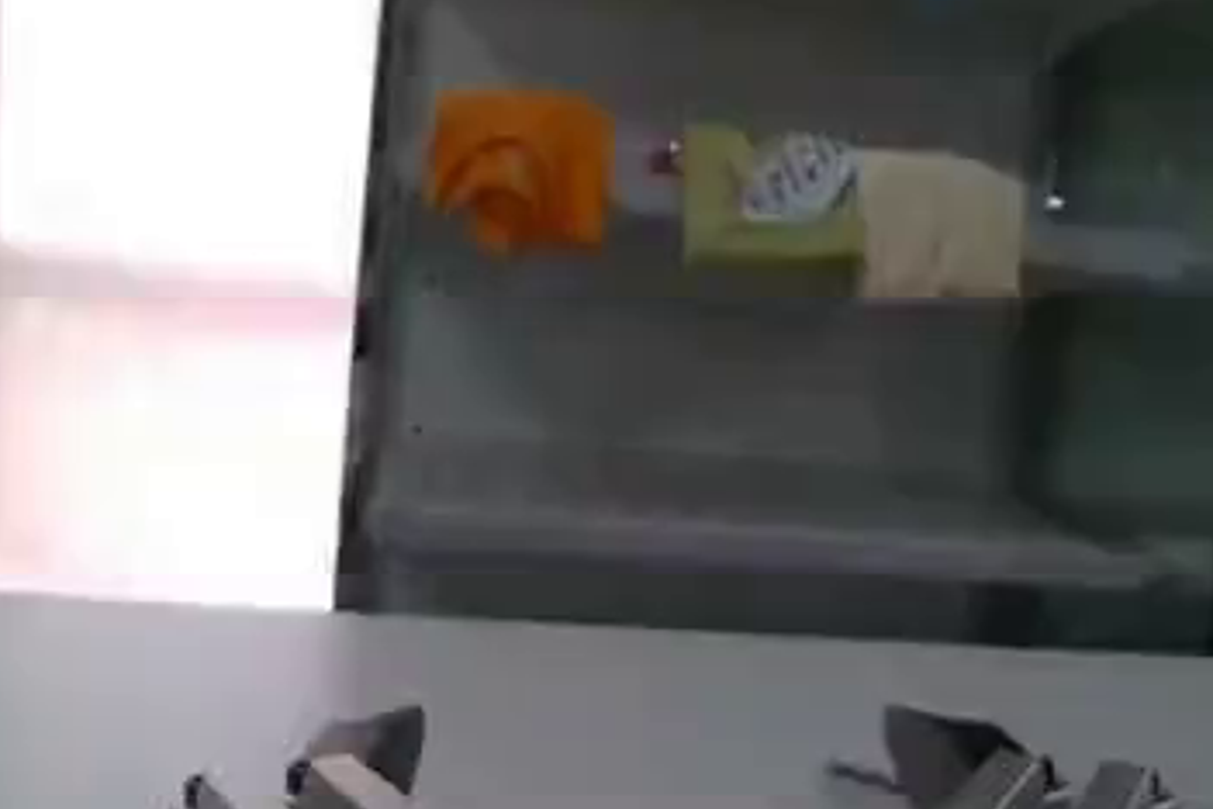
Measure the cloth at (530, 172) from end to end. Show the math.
Physical span ≈ 18.2 cm
Opposite edges: (427, 166), (610, 178)
Span in pixels = √((610 - 427)² + (178 - 166)²) = 183 px
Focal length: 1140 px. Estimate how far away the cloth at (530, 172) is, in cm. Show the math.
Depth = focal length × physical span / span in pixels = 1140 × 18.2 / 183 = 113.4 cm
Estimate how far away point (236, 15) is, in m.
1.622
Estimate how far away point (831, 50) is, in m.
1.579
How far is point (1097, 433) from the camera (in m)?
1.495
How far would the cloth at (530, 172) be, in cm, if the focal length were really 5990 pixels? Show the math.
Depth = focal length × physical span / span in pixels = 5990 × 18.2 / 183 = 595.7 cm
